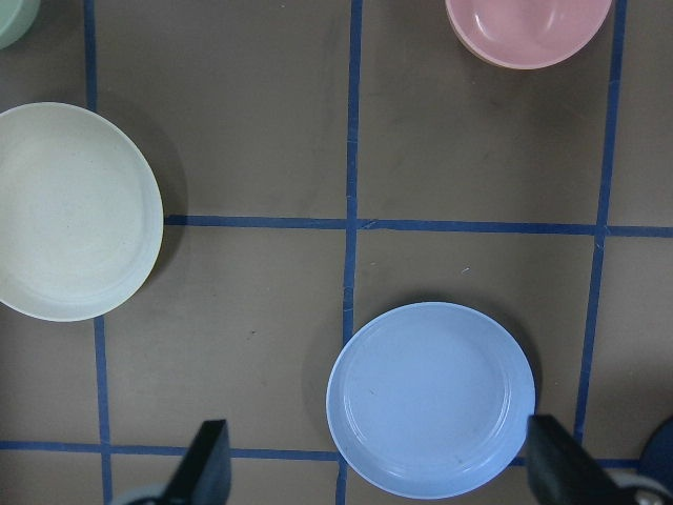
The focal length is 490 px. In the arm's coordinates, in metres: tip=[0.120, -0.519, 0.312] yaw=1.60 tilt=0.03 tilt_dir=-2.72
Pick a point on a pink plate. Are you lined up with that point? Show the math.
Pink plate: pixel (515, 34)
Going straight down, the gripper lands at: (356, 285)
Gap right in the image: about 0.146 m
Gap up in the image: about 0.225 m
Image right, in the arm's axes = (cos(yaw), sin(yaw)) = (cos(1.60), sin(1.60)) = (-0.029, 1.000)
Image up, in the arm's axes = (-sin(yaw), cos(yaw)) = (-1.000, -0.029)
Move = gap right * image right + gap up * image up = 0.146 * (-0.029, 1.000) + 0.225 * (-1.000, -0.029) = (-0.229, 0.139) m
Target = tip + move = (0.120, -0.519) + (-0.229, 0.139) = (-0.109, -0.380) m
Length of the move = sqrt((-0.229)^2 + 0.139^2) = 0.268 m
Lined up (within 0.02 m)? 0.268 >= 0.02, so no
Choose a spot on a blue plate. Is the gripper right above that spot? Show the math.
Blue plate: pixel (431, 389)
Going straight down, the gripper lands at: (356, 285)
Gap right in the image: about 0.072 m
Gap up in the image: about -0.107 m
Image right, in the arm's axes = (cos(yaw), sin(yaw)) = (cos(1.60), sin(1.60)) = (-0.029, 1.000)
Image up, in the arm's axes = (-sin(yaw), cos(yaw)) = (-1.000, -0.029)
Move = gap right * image right + gap up * image up = 0.072 * (-0.029, 1.000) + (-0.107) * (-1.000, -0.029) = (0.105, 0.075) m
Target = tip + move = (0.120, -0.519) + (0.105, 0.075) = (0.225, -0.444) m
Length of the move = sqrt(0.105^2 + 0.075^2) = 0.129 m
Lined up (within 0.02 m)? 0.129 >= 0.02, so no
